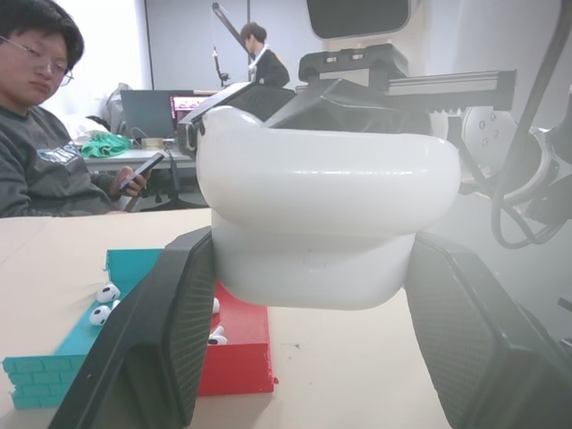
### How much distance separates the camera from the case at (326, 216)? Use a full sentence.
Looking through the camera, the case at (326, 216) is about 70 mm away.

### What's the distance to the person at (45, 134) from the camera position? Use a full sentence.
Along the camera's viewing axis, the person at (45, 134) is 877 mm out.

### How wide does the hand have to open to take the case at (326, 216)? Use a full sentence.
Edge to edge, the case at (326, 216) spans 45 mm.

